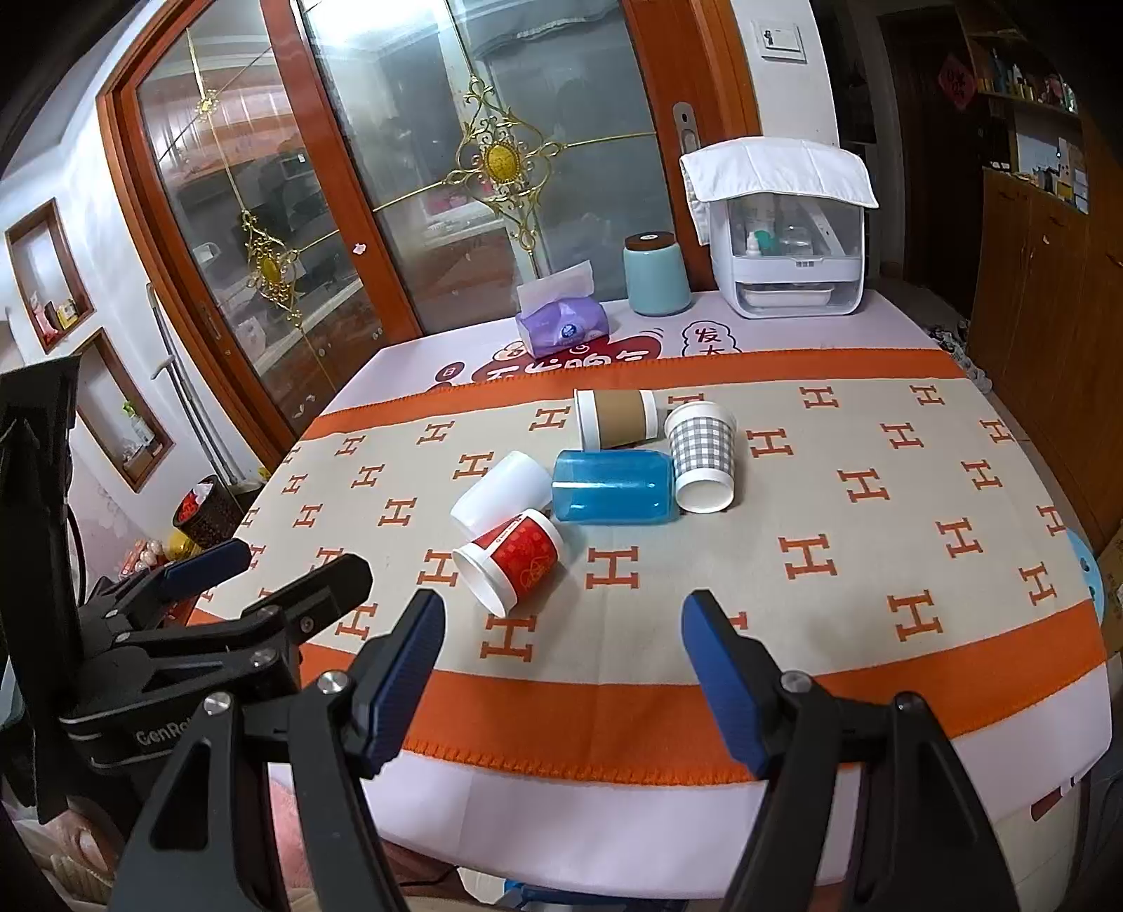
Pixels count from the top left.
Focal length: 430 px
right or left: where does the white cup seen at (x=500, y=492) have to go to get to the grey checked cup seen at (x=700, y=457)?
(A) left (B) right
B
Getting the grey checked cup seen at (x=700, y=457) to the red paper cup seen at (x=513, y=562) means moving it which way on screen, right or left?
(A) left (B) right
A
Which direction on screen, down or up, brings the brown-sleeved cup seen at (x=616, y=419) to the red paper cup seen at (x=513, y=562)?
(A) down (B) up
A
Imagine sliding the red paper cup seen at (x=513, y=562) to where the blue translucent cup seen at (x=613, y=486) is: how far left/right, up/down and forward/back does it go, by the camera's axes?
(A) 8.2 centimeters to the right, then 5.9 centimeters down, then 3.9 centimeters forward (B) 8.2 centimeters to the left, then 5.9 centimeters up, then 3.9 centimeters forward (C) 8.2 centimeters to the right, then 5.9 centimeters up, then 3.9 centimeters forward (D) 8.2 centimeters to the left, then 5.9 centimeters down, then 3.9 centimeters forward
C
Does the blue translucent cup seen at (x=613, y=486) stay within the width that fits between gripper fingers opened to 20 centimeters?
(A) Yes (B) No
A
